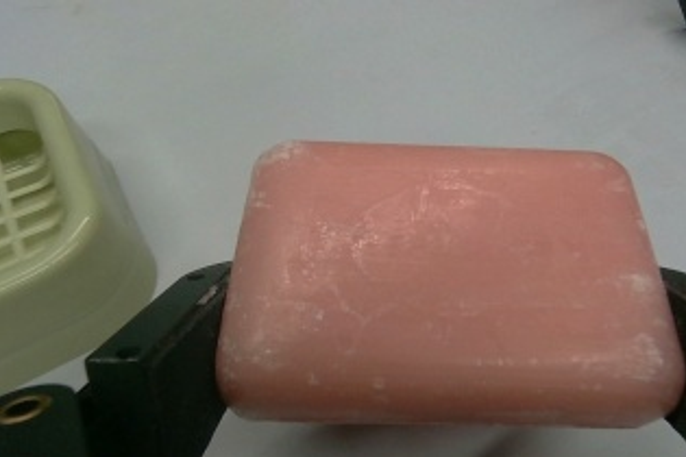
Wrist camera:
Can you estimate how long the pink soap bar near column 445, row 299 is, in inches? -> around 2.7 inches
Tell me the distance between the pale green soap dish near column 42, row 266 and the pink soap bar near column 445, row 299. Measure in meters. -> around 0.097 meters
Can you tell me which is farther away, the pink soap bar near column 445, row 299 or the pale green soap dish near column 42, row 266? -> the pale green soap dish
